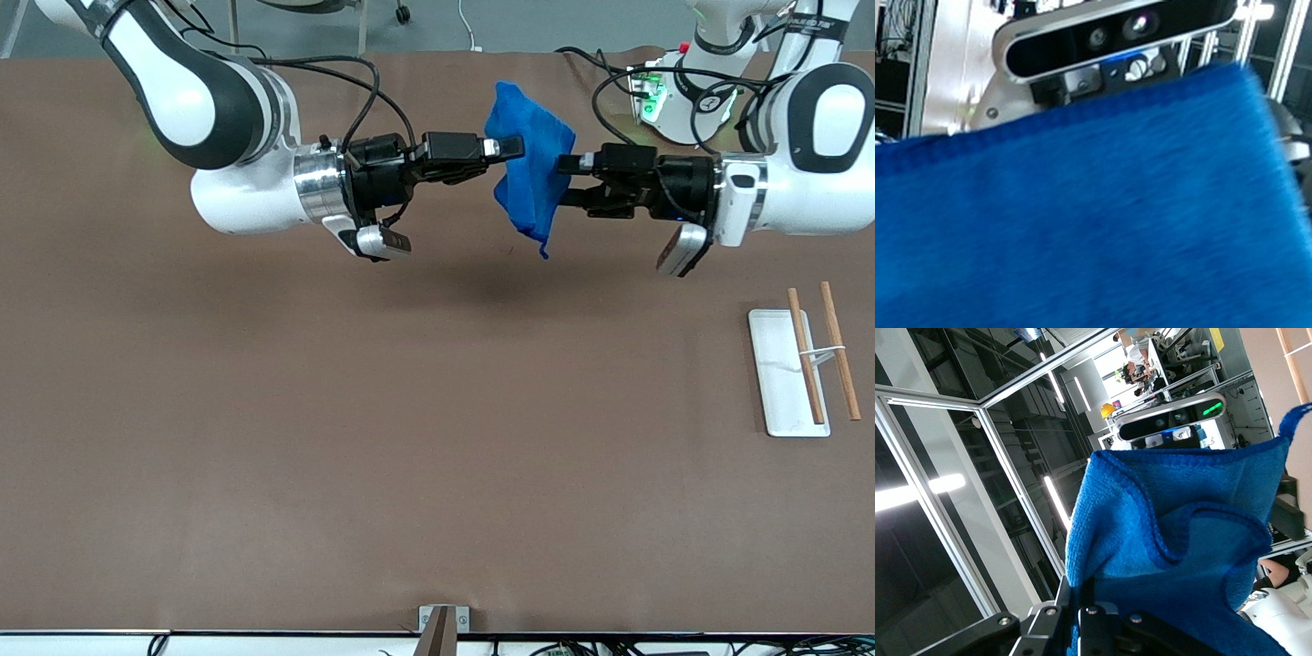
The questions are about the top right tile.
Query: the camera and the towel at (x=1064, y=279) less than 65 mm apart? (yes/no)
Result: no
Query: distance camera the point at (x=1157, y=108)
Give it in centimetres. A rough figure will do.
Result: 17 cm
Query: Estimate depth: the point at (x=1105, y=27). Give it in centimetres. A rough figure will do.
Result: 26 cm
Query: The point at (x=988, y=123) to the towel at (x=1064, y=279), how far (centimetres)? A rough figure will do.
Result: 15 cm
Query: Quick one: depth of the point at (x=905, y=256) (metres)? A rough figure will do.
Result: 0.14 m
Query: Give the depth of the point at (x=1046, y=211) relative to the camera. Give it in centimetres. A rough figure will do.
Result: 15 cm
